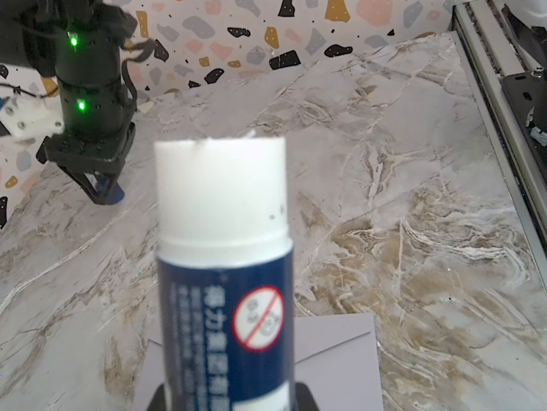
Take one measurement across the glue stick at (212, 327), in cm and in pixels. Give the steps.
Real size ~ 2.2 cm
Opposite edges: (162, 328), (292, 326)
Size in the image = sqrt((292 - 162)**2 + (328 - 326)**2) = 130 px
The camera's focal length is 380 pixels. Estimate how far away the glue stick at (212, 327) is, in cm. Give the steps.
Depth = focal length * real size / size in the image = 380 * 2.2 / 130 = 6.4 cm
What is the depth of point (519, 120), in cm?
41.4
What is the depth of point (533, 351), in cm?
28.2
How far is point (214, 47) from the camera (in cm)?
74.6
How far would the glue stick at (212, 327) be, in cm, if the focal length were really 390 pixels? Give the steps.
Depth = focal length * real size / size in the image = 390 * 2.2 / 130 = 6.6 cm
